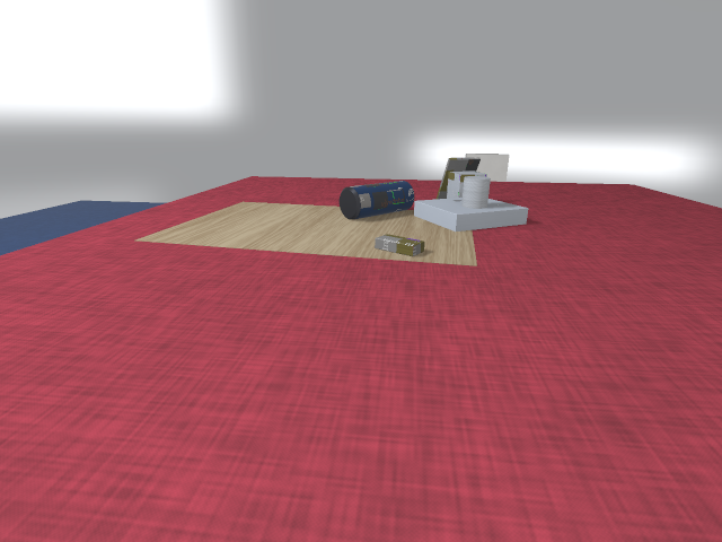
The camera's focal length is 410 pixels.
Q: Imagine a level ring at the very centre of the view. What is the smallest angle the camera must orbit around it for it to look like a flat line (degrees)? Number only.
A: 20
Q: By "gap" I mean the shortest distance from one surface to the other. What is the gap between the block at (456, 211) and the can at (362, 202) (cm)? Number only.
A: 1.9
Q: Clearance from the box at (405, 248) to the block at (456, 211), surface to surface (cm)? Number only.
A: 11.8
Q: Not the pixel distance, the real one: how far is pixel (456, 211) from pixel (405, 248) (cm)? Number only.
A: 16.4
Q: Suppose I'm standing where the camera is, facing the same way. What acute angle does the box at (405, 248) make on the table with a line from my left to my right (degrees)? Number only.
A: 38
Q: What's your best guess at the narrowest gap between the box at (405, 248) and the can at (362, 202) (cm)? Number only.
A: 12.9
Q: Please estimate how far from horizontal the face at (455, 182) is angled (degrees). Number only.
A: 89
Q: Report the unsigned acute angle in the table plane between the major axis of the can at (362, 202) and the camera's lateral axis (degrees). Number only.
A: 41
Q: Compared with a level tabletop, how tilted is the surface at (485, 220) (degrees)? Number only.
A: 90
